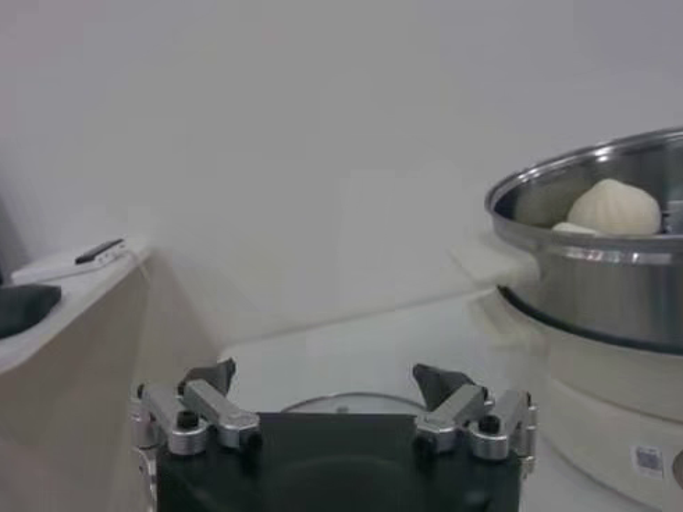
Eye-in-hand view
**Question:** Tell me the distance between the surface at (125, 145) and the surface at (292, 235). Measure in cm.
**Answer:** Roughly 29 cm in a straight line.

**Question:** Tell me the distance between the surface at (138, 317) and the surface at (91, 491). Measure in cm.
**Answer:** Roughly 42 cm in a straight line.

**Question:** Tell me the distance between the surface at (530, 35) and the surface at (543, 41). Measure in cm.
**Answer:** Roughly 2 cm in a straight line.

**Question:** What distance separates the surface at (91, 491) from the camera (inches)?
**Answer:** I'd estimate 35 in.

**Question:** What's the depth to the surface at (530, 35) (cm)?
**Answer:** I'd say 62 cm.

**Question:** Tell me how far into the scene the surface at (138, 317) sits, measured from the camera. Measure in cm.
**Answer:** 76 cm or so.

